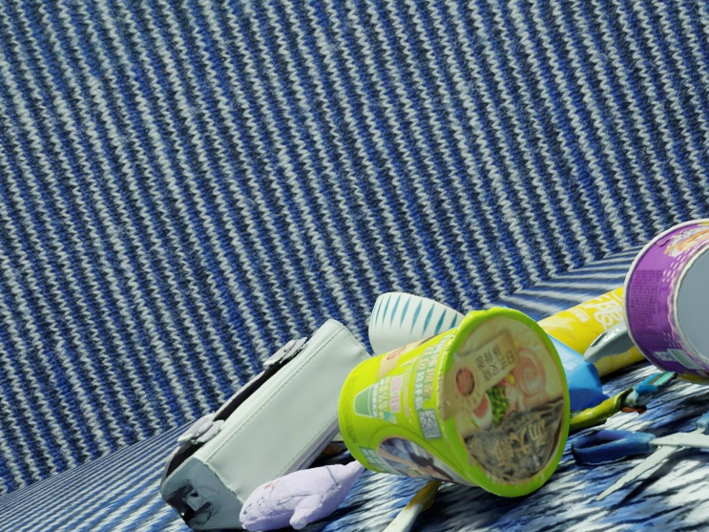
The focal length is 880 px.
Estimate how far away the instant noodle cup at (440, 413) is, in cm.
55.6
